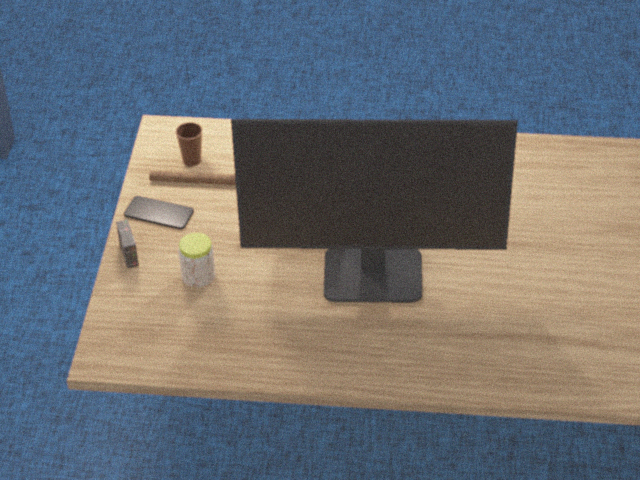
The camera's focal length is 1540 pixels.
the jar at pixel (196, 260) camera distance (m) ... 3.38
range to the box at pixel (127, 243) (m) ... 3.45
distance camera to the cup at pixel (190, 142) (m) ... 3.68
